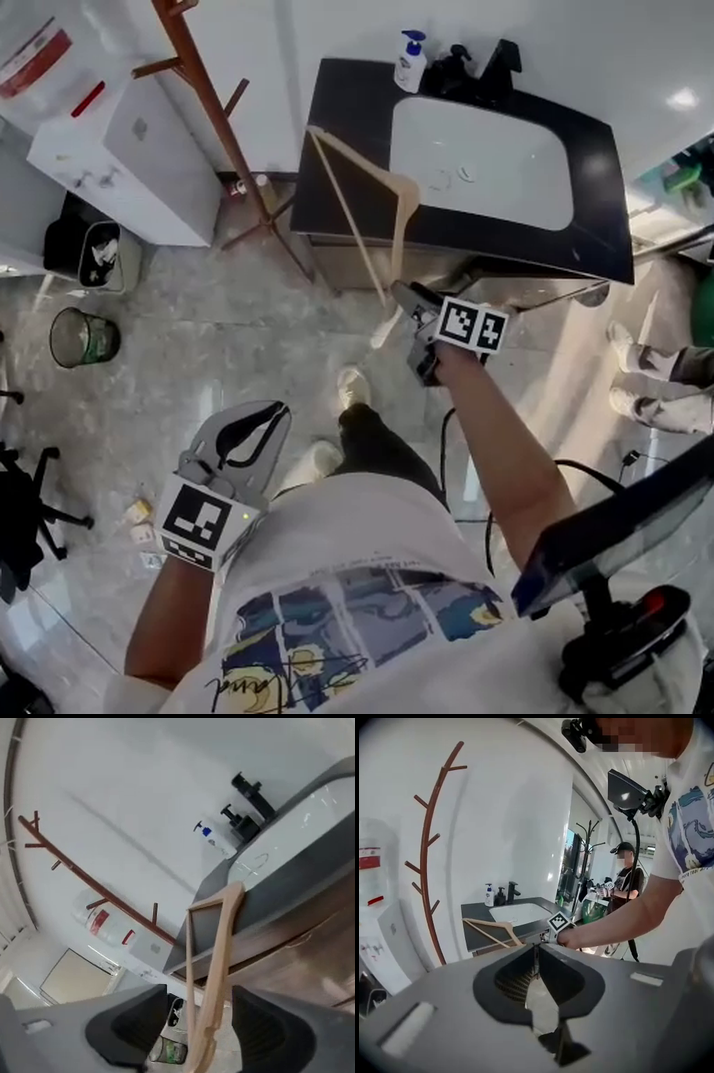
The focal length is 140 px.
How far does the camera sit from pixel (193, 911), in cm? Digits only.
37.7

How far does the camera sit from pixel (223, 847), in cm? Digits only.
46.1

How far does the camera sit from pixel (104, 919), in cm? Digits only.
80.9

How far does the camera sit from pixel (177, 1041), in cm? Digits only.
81.9

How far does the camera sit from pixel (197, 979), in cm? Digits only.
26.6

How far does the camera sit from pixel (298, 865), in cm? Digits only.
14.0

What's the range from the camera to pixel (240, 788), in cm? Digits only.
37.8

